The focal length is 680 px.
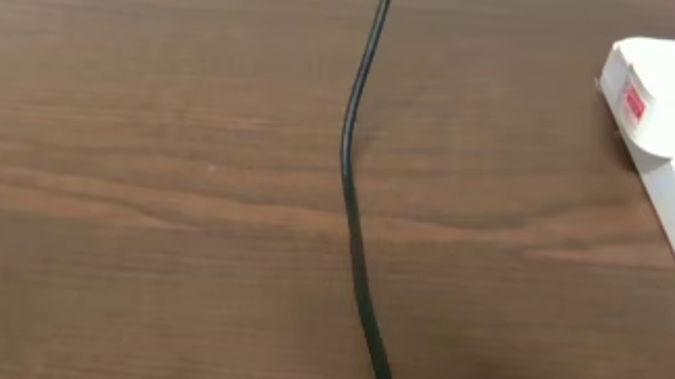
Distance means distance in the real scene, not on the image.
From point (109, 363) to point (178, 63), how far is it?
21.6 centimetres

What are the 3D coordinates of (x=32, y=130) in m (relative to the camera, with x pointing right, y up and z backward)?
(-0.163, 0.032, -0.347)

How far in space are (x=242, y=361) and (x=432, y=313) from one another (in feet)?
0.246

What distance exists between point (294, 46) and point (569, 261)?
0.700ft

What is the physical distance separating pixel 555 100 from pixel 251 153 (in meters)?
0.165

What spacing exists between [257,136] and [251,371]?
0.143 metres

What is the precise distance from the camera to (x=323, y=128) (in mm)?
355

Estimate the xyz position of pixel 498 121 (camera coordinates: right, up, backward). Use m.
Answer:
(0.081, 0.034, -0.363)

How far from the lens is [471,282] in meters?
0.277

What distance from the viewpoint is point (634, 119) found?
31.1cm

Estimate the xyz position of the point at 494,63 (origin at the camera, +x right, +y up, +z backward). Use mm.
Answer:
(89, 72, -408)

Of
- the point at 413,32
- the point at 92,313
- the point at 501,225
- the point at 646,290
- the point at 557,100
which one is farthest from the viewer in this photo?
the point at 413,32

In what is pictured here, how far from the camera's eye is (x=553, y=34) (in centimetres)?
43.5

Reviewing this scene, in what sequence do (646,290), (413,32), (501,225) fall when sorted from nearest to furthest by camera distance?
(646,290) → (501,225) → (413,32)

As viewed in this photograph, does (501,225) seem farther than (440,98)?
No

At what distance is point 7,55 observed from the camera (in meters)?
0.405

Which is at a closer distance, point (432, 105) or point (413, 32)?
point (432, 105)

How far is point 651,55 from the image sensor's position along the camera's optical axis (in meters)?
0.306

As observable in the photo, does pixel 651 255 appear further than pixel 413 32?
No

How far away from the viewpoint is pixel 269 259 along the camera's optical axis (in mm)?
282

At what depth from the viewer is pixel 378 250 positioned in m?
0.288

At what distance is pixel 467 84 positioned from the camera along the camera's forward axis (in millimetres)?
390

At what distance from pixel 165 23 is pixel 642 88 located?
0.931 feet
